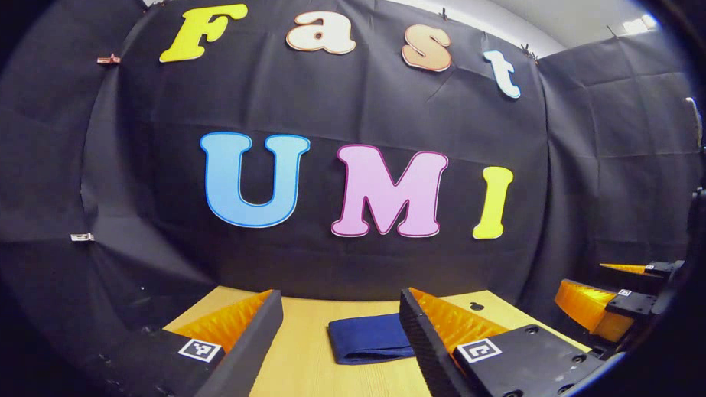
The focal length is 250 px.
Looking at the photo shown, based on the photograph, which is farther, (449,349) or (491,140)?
(491,140)

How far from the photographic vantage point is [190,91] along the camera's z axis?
601 millimetres

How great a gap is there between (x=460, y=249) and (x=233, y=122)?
2.979 ft

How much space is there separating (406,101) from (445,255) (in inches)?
24.25

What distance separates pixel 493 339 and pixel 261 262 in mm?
781

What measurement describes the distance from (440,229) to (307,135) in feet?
1.812

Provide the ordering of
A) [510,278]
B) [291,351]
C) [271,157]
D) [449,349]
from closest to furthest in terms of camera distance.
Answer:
[449,349], [291,351], [271,157], [510,278]

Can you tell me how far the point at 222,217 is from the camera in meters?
0.666

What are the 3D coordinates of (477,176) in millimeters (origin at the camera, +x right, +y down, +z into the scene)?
(450, -83, 798)

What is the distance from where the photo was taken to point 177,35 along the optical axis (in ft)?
1.794

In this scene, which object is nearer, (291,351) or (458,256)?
(291,351)

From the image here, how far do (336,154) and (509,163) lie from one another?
68.4 centimetres

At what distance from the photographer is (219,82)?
62.2 centimetres

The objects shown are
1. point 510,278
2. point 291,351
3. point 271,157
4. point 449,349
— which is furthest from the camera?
point 510,278

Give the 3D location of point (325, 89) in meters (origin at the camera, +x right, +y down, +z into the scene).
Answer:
(-0.084, -0.388, 0.693)

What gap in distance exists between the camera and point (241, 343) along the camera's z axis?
0.264ft

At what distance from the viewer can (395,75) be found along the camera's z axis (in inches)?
28.67

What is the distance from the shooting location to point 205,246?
689mm

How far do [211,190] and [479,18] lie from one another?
1.478 m

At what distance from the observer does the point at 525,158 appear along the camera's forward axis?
84.8 cm

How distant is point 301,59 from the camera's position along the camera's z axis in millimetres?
667

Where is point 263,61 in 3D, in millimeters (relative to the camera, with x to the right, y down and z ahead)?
(-290, -503, 642)

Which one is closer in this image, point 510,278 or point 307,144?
point 307,144
